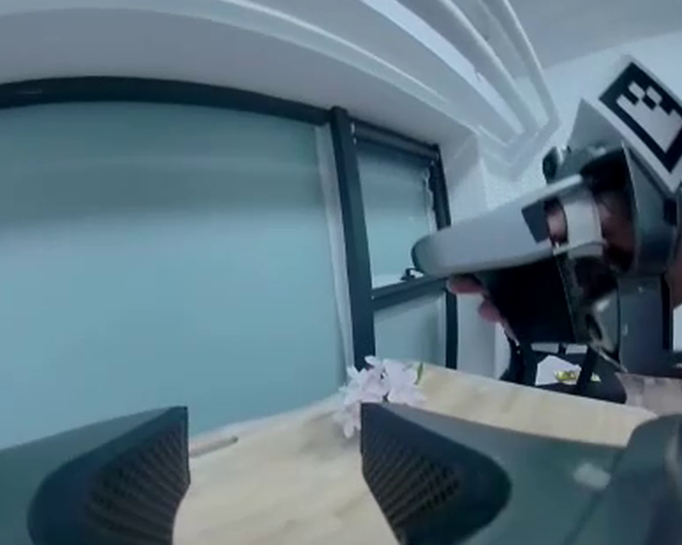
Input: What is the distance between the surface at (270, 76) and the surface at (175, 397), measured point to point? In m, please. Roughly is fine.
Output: 1.16 m
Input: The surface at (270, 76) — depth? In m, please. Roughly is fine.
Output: 0.79 m
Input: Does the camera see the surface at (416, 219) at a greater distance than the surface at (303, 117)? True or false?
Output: true
